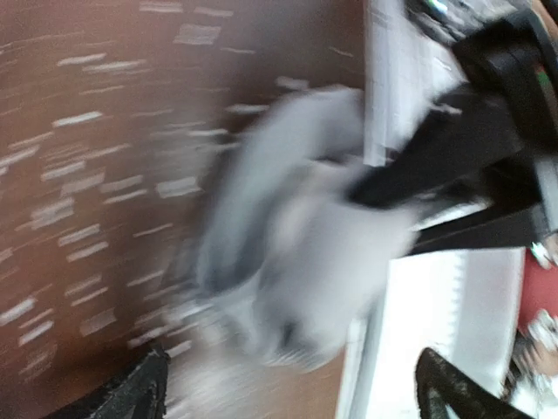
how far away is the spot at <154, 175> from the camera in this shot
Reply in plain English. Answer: The camera is 97 mm from the spot at <154, 175>.
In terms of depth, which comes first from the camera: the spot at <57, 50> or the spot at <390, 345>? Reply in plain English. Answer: It looks like the spot at <57, 50> is nearer.
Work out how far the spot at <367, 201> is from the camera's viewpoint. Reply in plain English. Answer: Depth: 104 mm.
